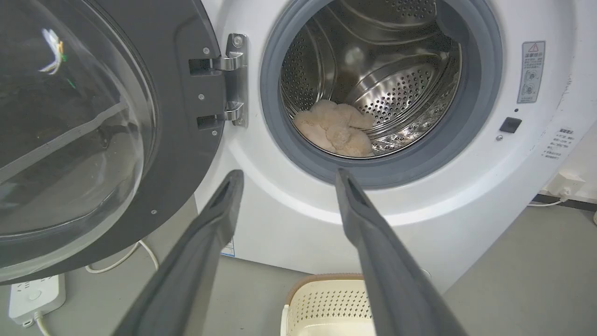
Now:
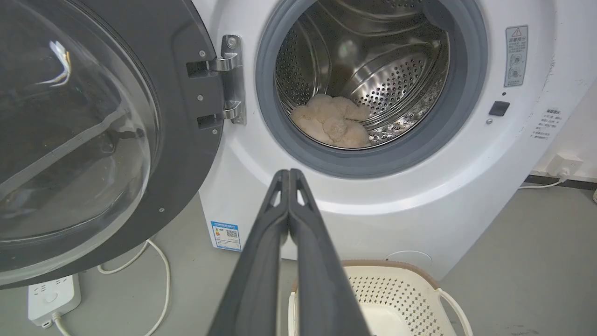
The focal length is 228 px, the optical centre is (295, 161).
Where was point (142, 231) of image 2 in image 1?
[133, 232]
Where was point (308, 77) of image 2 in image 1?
[312, 82]
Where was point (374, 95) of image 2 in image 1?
[378, 104]
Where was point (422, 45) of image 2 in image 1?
[430, 57]
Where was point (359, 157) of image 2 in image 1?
[362, 167]
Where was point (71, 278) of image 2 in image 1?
[56, 276]
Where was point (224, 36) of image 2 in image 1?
[230, 34]
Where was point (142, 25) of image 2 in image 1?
[144, 17]
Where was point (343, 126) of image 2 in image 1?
[346, 134]
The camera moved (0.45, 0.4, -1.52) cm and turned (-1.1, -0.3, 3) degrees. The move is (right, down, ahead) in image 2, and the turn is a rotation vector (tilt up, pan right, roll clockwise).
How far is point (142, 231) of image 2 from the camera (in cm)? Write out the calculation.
Match in image 1: (133, 232)
Lens distortion: small
With the camera's turn undone = (133, 232) rotated by (1.1, 0.3, -3) degrees = (140, 235)
Shift in y = 235 − 231 = 4 px, too small to triangulate
Depth ≈ 36.1 cm
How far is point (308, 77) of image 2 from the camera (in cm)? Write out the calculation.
Match in image 1: (312, 82)
Lens distortion: small
With the camera's turn undone = (312, 82) rotated by (1.1, 0.3, -3) degrees = (309, 76)
Shift in x = 309 − 308 = 1 px, too small to triangulate
Depth ≈ 61.7 cm
